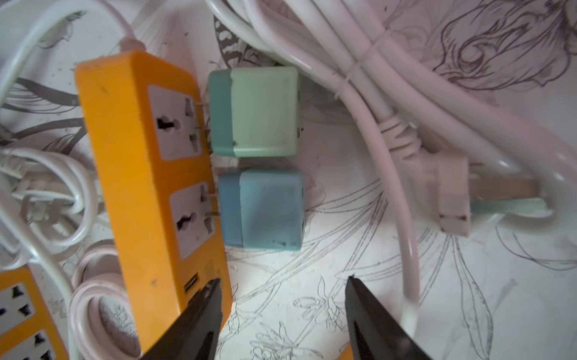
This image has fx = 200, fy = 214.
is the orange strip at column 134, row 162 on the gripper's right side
no
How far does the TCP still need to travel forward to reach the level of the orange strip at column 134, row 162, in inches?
0.8 inches
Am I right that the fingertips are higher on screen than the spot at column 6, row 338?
yes
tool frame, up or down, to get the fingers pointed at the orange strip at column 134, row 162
up
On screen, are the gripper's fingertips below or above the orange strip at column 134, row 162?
below
